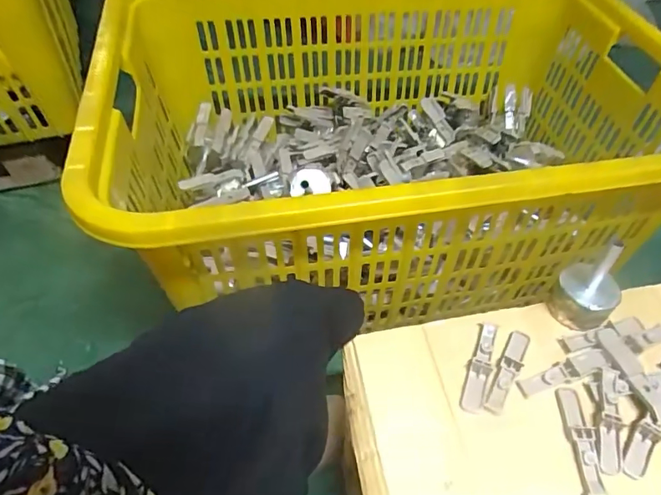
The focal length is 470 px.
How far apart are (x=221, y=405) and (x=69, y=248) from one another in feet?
1.945

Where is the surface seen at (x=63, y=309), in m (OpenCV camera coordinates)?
(-0.461, 0.110, 0.859)

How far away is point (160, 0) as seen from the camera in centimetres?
79.3

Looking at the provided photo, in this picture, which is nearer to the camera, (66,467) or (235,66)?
(66,467)

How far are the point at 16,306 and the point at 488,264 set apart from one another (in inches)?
31.44

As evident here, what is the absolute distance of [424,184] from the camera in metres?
0.468

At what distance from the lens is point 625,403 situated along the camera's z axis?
1.365ft

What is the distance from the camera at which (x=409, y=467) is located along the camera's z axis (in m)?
0.401

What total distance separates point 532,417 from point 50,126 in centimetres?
90.6

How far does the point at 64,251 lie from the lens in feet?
3.039

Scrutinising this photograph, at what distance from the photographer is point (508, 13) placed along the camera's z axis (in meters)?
0.912

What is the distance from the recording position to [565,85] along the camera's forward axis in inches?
34.91

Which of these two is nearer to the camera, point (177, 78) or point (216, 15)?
point (216, 15)

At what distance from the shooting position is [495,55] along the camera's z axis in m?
0.981

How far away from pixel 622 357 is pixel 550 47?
31.43 inches

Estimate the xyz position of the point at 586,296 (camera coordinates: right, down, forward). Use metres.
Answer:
(0.267, 0.051, 0.461)

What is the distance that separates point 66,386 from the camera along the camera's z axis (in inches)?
18.59

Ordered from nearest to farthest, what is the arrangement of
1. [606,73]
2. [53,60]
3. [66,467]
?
[66,467], [606,73], [53,60]

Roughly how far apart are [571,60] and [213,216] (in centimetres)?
78.9

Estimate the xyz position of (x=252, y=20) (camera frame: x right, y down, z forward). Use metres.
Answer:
(-0.126, -0.380, 0.826)

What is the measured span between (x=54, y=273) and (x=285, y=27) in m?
0.603

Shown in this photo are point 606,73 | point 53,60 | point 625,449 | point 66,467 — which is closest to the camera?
point 66,467

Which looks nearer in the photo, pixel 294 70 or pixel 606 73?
pixel 606 73
